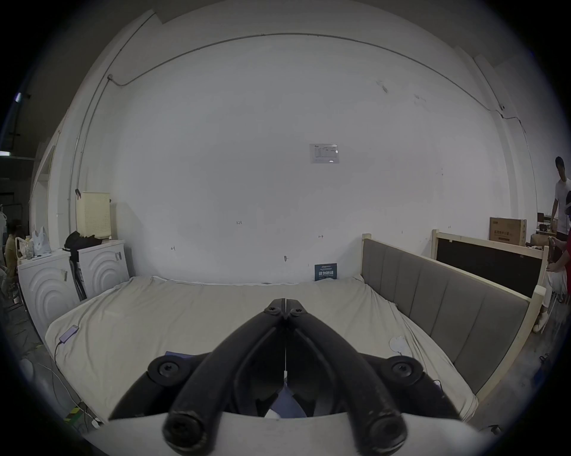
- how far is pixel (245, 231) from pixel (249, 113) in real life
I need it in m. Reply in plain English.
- Going straight from pixel (249, 113) to pixel (245, 231) covers 0.98 meters.
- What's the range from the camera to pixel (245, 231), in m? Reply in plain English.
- The camera is separated from pixel (245, 231) by 1.26 meters.
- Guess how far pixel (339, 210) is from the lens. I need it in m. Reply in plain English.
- The z-distance from the camera to pixel (339, 210) is 1.24 meters.
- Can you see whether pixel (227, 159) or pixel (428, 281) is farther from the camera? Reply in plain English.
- Comparing pixel (428, 281) and pixel (227, 159), the more distant object is pixel (227, 159).
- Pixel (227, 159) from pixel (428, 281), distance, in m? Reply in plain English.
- The distance separating pixel (227, 159) and pixel (428, 281) is roughly 1.45 meters.
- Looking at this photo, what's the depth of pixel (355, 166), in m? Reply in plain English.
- In this image, the depth of pixel (355, 166) is roughly 1.21 meters.
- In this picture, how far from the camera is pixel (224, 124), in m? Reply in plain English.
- The photo places pixel (224, 124) at a depth of 1.19 meters.
